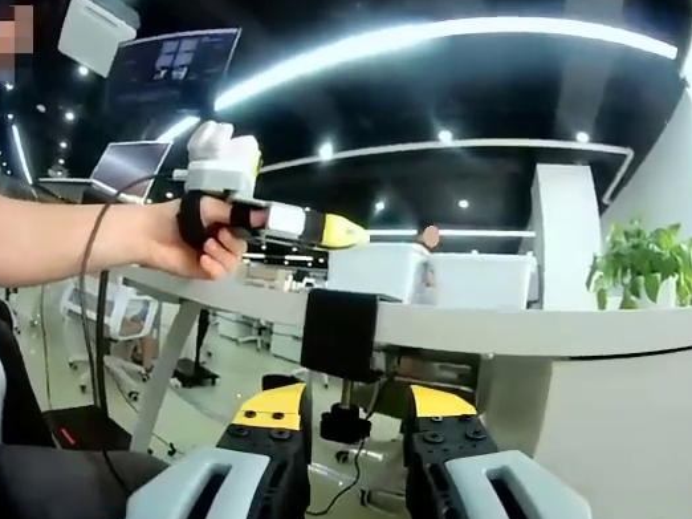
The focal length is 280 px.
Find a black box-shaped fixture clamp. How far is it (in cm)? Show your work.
Position in the image: (341, 333)
Opposite edges: (336, 376), (345, 292)
Apparent size = sqrt((345 - 336)**2 + (376 - 292)**2) = 84 px
Actual size ~ 5.3 cm
Depth = focal length * actual size / apparent size = 280 * 5.3 / 84 = 17.7 cm
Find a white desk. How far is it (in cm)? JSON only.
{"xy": [561, 325], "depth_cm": 11.8}
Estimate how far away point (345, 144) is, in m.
3.666
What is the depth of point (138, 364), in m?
1.262
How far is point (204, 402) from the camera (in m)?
1.340
